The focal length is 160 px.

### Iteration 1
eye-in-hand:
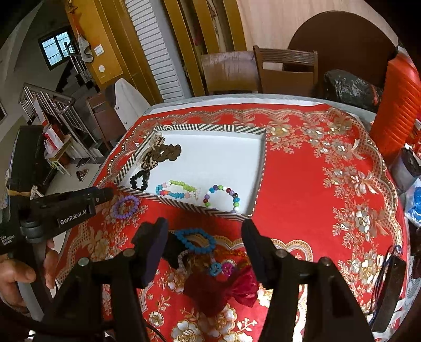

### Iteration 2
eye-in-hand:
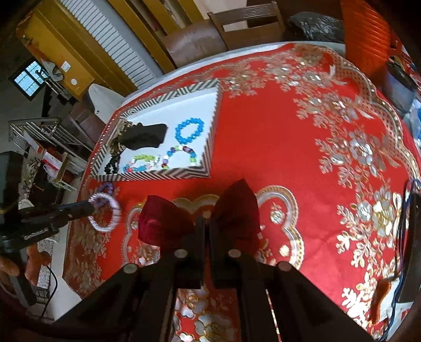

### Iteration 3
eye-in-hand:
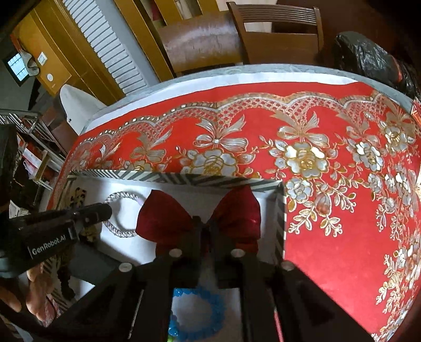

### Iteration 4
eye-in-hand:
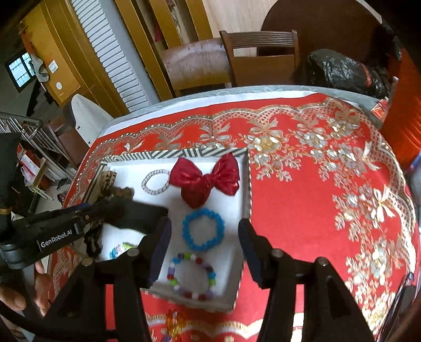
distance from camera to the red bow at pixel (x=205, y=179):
24.4 cm.
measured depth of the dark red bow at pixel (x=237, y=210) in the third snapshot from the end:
12.5 cm.
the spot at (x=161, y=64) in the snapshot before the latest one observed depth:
68.2 cm.
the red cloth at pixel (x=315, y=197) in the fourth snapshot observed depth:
20.4 cm.
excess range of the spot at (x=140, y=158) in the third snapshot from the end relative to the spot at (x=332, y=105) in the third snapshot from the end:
12.2 cm.
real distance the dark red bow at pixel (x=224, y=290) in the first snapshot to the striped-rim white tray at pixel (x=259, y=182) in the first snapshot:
19.2 cm.
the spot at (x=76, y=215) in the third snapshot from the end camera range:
16.1 cm.
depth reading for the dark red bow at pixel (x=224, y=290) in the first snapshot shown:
20.0 cm.
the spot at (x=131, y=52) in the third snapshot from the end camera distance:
77.5 cm.
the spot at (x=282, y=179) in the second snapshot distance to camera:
19.2 cm.
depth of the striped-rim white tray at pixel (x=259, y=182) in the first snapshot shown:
27.7 cm.
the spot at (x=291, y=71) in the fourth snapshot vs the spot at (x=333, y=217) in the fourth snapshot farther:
The spot at (x=291, y=71) in the fourth snapshot.
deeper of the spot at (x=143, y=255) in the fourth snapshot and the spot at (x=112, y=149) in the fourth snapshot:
The spot at (x=112, y=149) in the fourth snapshot.
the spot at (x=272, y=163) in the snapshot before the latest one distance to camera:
16.1 cm.
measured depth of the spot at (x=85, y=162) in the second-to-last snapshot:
28.5 cm.
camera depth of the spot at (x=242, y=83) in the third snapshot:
24.8 cm.
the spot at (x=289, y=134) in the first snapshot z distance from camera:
37.6 cm.
